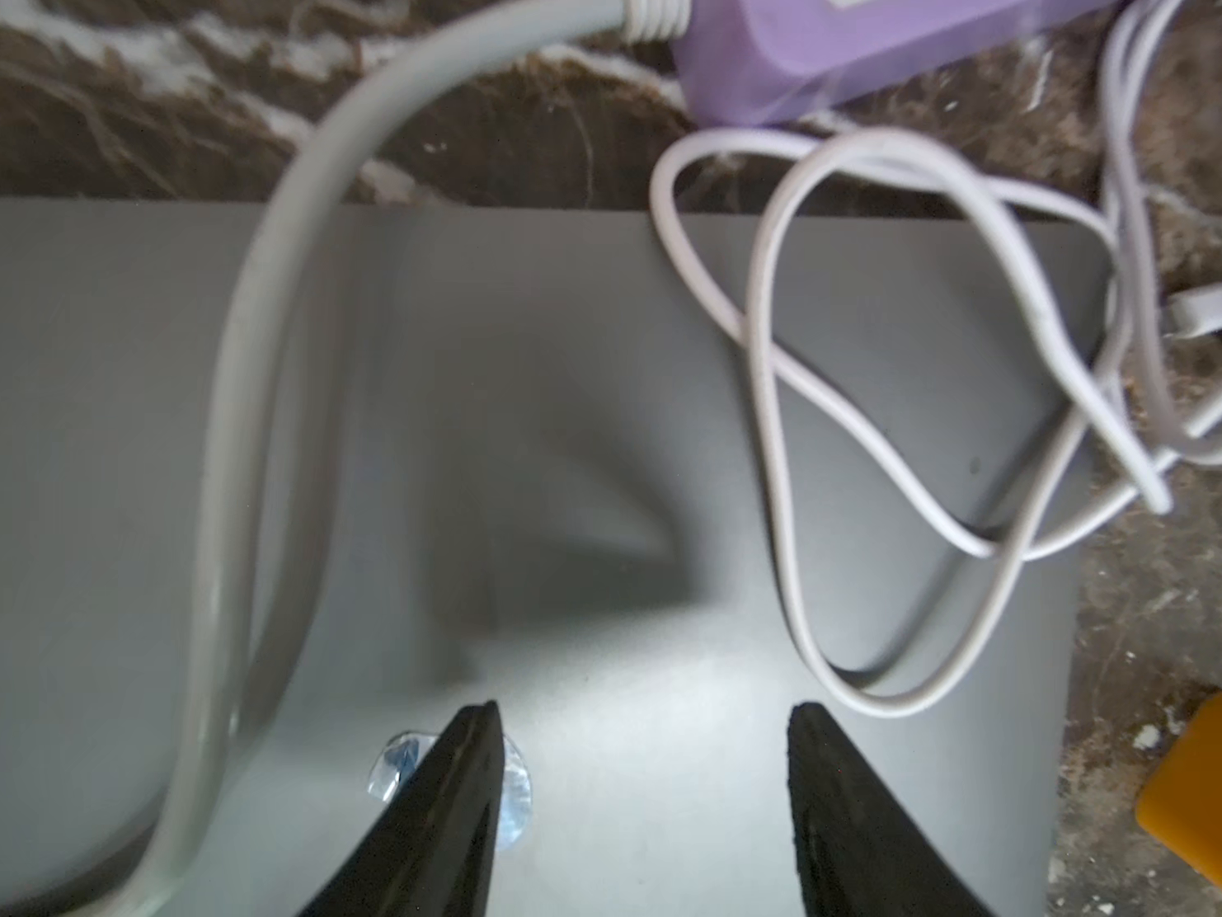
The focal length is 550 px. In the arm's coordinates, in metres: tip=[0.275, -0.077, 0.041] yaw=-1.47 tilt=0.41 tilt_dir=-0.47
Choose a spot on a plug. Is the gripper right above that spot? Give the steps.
Plug: at (1215, 308)
Spot straight below the gripper: (616, 669)
Error right in the picture ≈ 0.165 m
Error up in the picture ≈ 0.071 m
Picture right, in the arm's axes = (cos(yaw), sin(yaw)) = (cos(-1.47), sin(-1.47)) = (0.101, -0.995)
Picture up, in the arm's axes = (-sin(yaw), cos(yaw)) = (0.995, 0.101)
Move = error right · picture right + error up · picture up = 0.165 · (0.101, -0.995) + 0.071 · (0.995, 0.101) = (0.087, -0.157) m
New position = tip + move = (0.275, -0.077) + (0.087, -0.157) = (0.362, -0.234) m
Distance to move = √(0.087² + (-0.157)²) = 0.179 m
Lined up (within 0.02 m)? 0.179 ≥ 0.02, so no
